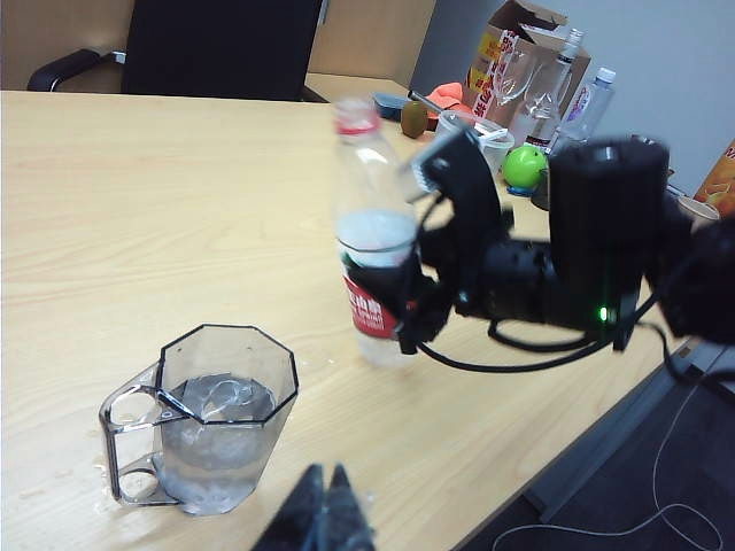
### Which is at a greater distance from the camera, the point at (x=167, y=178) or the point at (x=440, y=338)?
The point at (x=167, y=178)

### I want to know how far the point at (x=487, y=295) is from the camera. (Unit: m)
0.361 meters

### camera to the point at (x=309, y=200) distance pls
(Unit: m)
0.757 meters

